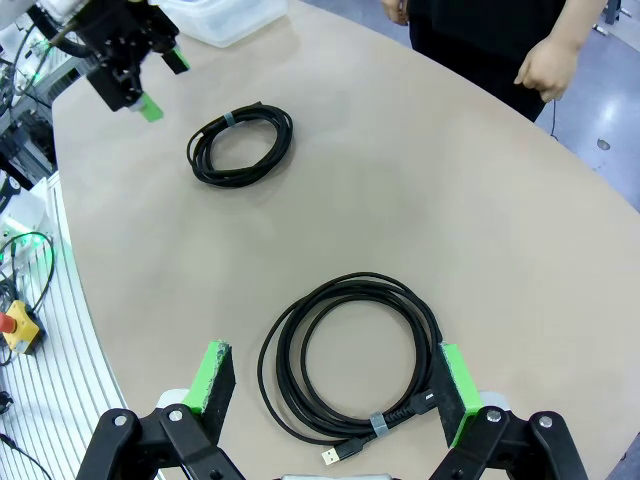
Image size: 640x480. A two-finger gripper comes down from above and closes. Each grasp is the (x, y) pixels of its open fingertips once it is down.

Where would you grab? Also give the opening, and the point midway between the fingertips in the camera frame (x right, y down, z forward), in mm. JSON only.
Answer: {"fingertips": [[253, 132], [254, 102]], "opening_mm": 66, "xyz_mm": [-94, -184, 479]}

